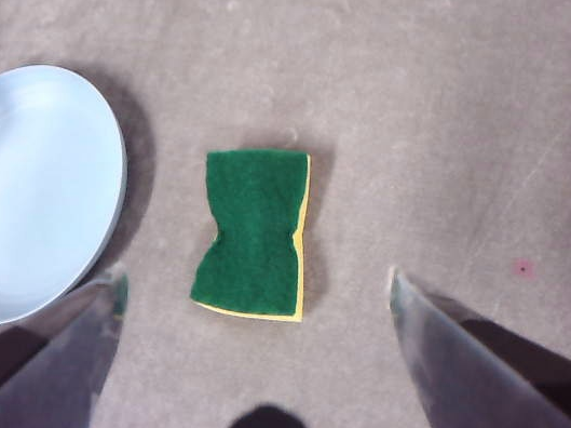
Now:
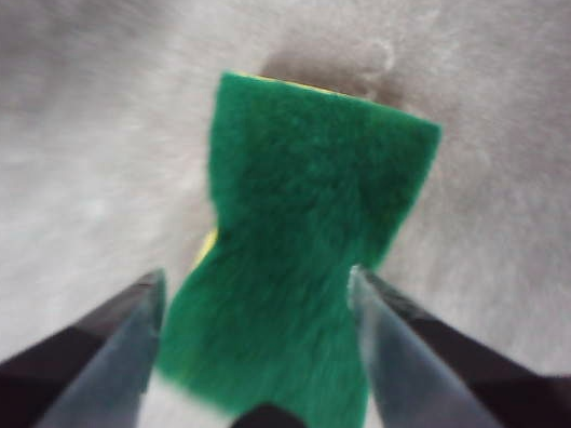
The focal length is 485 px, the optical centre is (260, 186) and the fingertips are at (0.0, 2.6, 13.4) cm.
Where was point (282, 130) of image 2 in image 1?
[235, 170]
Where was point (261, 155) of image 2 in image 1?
[228, 183]
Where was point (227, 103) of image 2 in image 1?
[211, 165]
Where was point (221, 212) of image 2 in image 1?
[216, 218]
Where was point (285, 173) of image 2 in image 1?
[239, 188]
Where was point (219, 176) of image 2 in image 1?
[212, 200]
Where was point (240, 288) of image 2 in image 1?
[227, 250]
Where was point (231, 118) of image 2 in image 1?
[213, 171]
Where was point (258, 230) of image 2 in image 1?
[232, 219]
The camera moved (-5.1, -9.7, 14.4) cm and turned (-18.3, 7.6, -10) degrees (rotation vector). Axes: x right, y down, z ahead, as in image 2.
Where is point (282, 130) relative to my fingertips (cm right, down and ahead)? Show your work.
Same point in image 1: (235, 170)
Lens distortion: small
Without the rotation = (235, 170) rotated by (18.3, -7.6, 10) degrees = (183, -4)
Parallax in y = -4 - 130 = -134 px
Pixels from centre = -4 - 186 = -190 px
Depth = (focal length * move down - pixels from centre * move ahead) / parallax = (485 * (-9.7) - (-190) * 14.4) / (-134) = (-4704.5 - (-2736)) / (-134) = -1968.5 / (-134) = 14.7 cm
Right of the camera = (x - centre x) * depth / focal length = (282 - 260) * 14.7 / 485 = 0.7 cm
Down from the camera = (y - centre y) * depth / focal length = (130 - 186) * 14.7 / 485 = -1.7 cm
From the fingertips = (right, down, depth) - fingertips = (0.7, -1.7, 14.7) - (0.0, 2.6, 13.4) = (0.7, -4.3, 1.3) cm
Between the fingers? no
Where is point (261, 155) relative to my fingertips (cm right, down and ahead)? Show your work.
Same point in image 1: (228, 183)
Lens distortion: small
Without the rotation = (228, 183) rotated by (18.3, -7.6, 10) degrees = (174, 9)
Parallax in y = 9 - 155 = -146 px
Pixels from centre = 9 - 186 = -177 px
Depth = (focal length * move down - pixels from centre * move ahead) / parallax = (485 * (-9.7) - (-177) * 14.4) / (-146) = (-4704.5 - (-2548.8)) / (-146) = -2155.7 / (-146) = 14.8 cm
Right of the camera = (x - centre x) * depth / focal length = (261 - 260) * 14.8 / 485 = 0.0 cm
Down from the camera = (y - centre y) * depth / focal length = (155 - 186) * 14.8 / 485 = -0.9 cm
From the fingertips = (right, down, depth) - fingertips = (0.0, -0.9, 14.8) - (0.0, 2.6, 13.4) = (0.0, -3.5, 1.4) cm
Between the fingers? no
